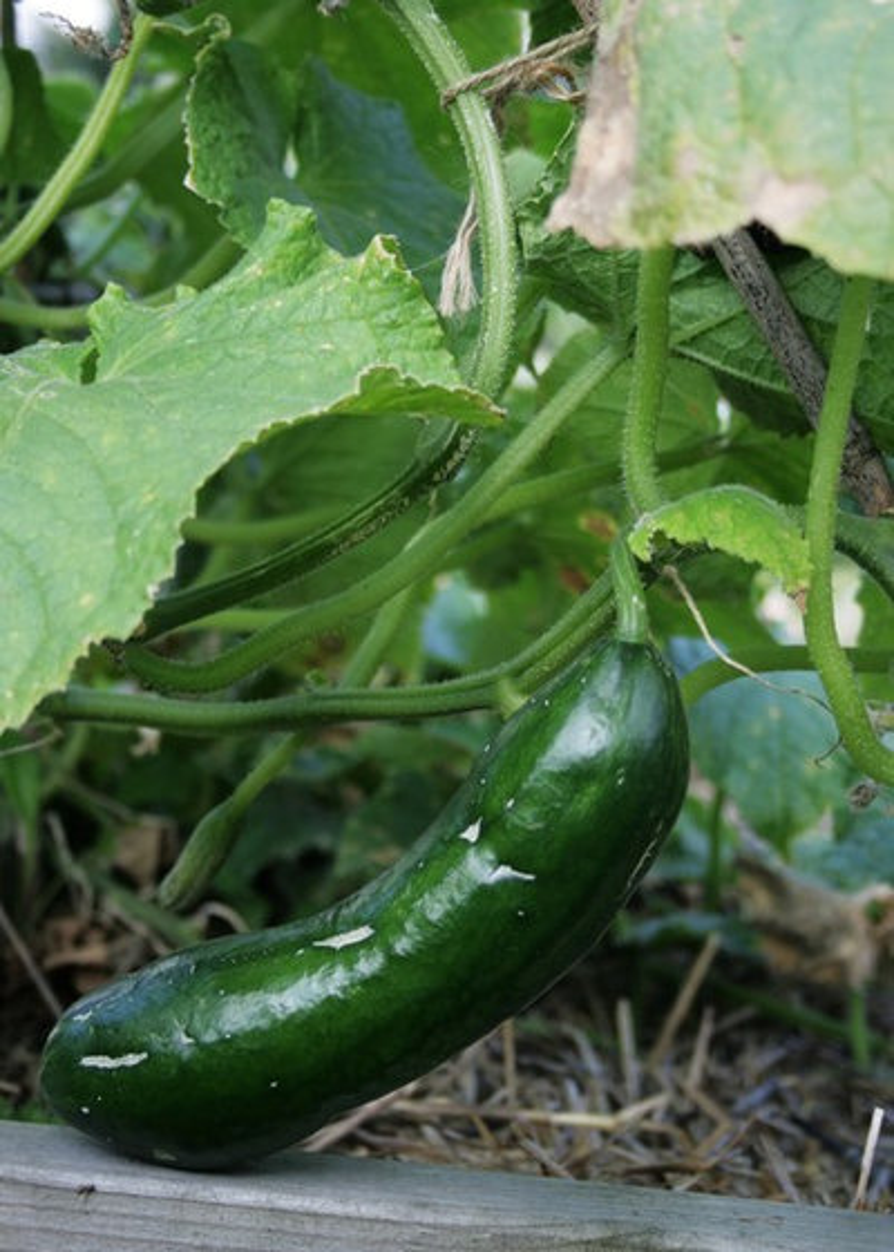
How long would a straight line from the plant branch @ (396,566) to the dark green cucumber @ (392,940) be, in mm? 126 mm.
The green leaf @ (369,173) is how far from the vine stem @ (349,700), in mm? 232 mm.
What's the vine stem @ (349,700)'s width, in mm? 9 mm.
Does a 60 mm opening suffice to grasp the dark green cucumber @ (392,940) across its width? True or false? True.
So how far away from us is the plant branch @ (396,566) in this picture, in mm? 748 mm.
